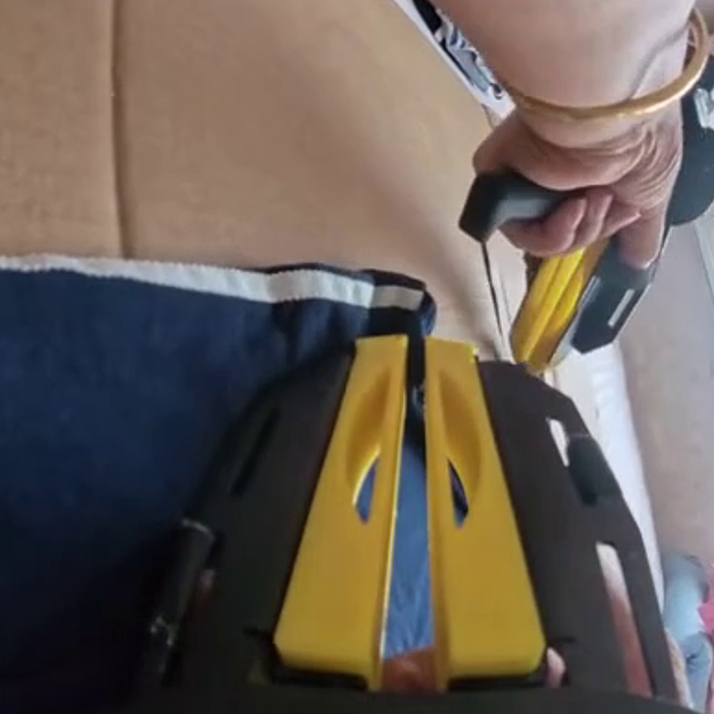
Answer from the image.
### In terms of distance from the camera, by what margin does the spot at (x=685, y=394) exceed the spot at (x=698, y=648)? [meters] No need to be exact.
The gap is 1.0 m.

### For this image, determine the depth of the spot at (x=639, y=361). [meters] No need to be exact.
Estimated at 3.3 m.

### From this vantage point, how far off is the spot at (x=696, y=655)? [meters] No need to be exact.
Close to 2.2 m.

